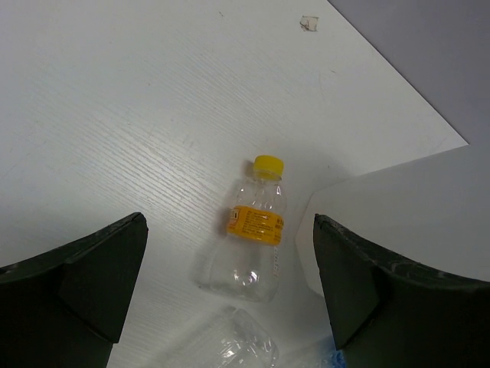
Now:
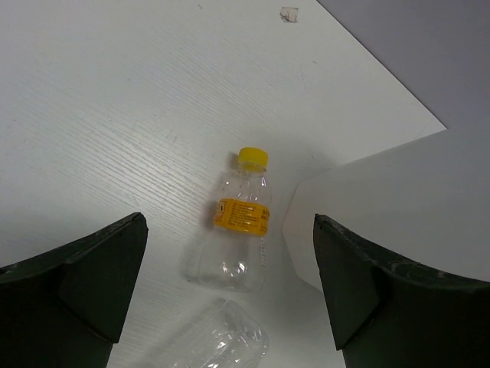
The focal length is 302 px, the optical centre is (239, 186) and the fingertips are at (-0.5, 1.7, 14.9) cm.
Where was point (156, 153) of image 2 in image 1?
[172, 158]
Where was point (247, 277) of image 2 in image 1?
[259, 287]
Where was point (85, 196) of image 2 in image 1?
[101, 198]
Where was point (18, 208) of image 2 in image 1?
[36, 207]
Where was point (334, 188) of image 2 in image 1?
[350, 199]
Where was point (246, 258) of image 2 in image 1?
[259, 267]
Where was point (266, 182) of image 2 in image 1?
[281, 190]
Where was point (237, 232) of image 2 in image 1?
[250, 240]
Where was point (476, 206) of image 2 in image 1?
out of view
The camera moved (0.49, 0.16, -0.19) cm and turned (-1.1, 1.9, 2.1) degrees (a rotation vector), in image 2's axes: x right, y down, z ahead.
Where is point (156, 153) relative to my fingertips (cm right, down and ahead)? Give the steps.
Match in image 1: (172, 158)
Lens distortion: small
Without the rotation = (172, 158) rotated by (1.1, -1.9, -2.1) degrees = (160, 155)
Disparity in x = 160 − 156 = 4 px, too small to triangulate
Estimated depth ≈ 30.8 cm
Right of the camera = (x − centre x) × depth / focal length = (156 − 239) × 30.8 / 302 = -8.5 cm
Down from the camera = (y − centre y) × depth / focal length = (153 − 186) × 30.8 / 302 = -3.4 cm
From the fingertips = (right, down, depth) − fingertips = (-8.5, -3.4, 30.8) − (-0.5, 1.7, 14.9) = (-8.0, -5.1, 15.9) cm
Would closing now pinch that exact spot? no
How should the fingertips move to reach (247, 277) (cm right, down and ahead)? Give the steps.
Match in image 1: (259, 287)
Lens distortion: small
Without the rotation = (259, 287) rotated by (1.1, -1.9, -2.1) degrees = (252, 280)
Disparity in x = 252 − 247 = 5 px, too small to triangulate
Estimated depth ≈ 30.8 cm
Right of the camera = (x − centre x) × depth / focal length = (247 − 239) × 30.8 / 302 = 0.8 cm
Down from the camera = (y − centre y) × depth / focal length = (277 − 186) × 30.8 / 302 = 9.3 cm
From the fingertips = (right, down, depth) − fingertips = (0.8, 9.3, 30.8) − (-0.5, 1.7, 14.9) = (1.3, 7.6, 15.9) cm
Would closing now pinch that exact spot? no
